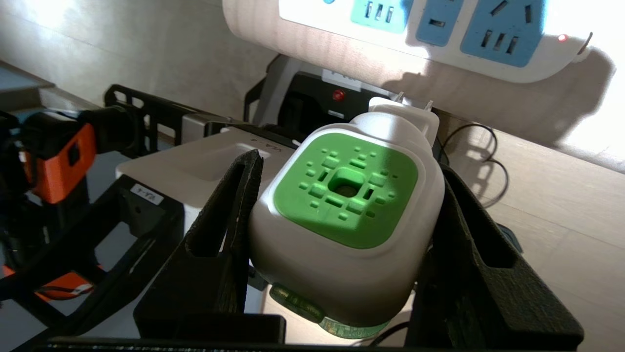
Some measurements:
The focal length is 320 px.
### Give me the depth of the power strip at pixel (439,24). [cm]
18.0 cm

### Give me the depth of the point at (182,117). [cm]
60.8 cm

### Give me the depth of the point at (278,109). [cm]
81.6 cm

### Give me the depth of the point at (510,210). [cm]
98.9 cm

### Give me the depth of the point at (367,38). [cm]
20.5 cm

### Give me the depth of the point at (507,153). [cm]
93.8 cm

